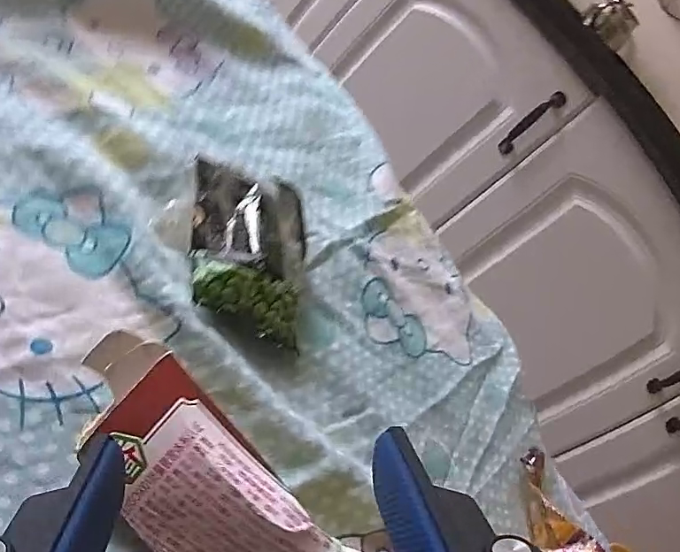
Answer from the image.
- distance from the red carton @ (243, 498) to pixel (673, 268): 68.9 cm.
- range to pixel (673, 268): 62.6 cm.
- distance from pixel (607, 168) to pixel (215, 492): 70.1 cm.
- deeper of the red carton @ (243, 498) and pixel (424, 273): Pixel (424, 273).
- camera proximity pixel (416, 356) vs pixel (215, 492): Pixel (215, 492).
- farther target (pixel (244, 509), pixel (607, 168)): Pixel (607, 168).
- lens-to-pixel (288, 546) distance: 12.6 cm.
